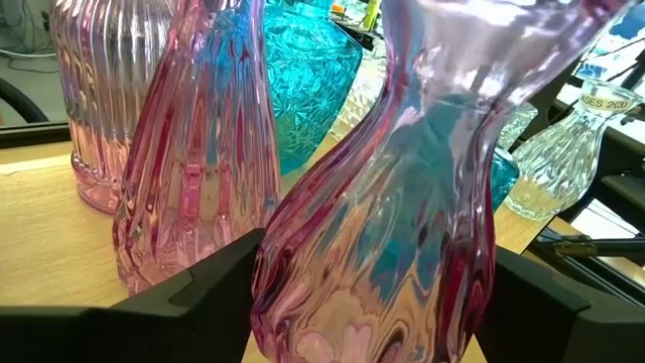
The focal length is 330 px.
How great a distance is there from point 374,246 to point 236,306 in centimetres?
3.6

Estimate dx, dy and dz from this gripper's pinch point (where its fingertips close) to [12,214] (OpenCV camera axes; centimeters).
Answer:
(-29.5, 0.8, 18.5)

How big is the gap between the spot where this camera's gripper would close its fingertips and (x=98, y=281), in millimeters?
262

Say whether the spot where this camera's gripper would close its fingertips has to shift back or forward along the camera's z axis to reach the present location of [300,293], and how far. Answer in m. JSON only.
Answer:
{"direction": "back", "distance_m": 0.031}

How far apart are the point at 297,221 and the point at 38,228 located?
1.087 ft

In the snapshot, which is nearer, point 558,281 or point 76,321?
point 76,321

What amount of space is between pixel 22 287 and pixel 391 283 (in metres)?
0.310

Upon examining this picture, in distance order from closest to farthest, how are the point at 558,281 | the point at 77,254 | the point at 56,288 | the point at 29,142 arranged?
the point at 558,281 → the point at 56,288 → the point at 77,254 → the point at 29,142

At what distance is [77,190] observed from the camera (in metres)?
0.333

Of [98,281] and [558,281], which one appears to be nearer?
[558,281]

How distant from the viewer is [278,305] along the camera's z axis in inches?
3.16

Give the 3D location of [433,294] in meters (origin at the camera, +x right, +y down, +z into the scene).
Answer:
(0.025, 0.025, 0.075)

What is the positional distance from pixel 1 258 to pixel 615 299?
378 mm

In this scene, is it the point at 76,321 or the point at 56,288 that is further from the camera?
the point at 56,288

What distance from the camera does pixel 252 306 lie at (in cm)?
8.8

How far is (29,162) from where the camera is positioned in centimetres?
34.6

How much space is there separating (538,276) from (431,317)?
0.025 metres

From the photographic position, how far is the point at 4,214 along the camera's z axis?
0.960 ft

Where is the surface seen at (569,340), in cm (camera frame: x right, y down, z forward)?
(4.4, 2.8, 5.9)

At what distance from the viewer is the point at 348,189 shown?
7.4cm

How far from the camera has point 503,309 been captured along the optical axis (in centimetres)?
7.6

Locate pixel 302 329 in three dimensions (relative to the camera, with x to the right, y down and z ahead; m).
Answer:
(-0.005, 0.035, 0.079)

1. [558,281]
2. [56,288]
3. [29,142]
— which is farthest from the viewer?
[29,142]

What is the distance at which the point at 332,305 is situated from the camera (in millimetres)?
77

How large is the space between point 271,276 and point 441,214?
0.142 ft

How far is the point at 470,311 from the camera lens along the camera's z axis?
7.6 cm

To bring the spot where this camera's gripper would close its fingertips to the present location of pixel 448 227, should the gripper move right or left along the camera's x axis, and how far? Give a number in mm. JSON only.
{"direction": "right", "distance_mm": 17}
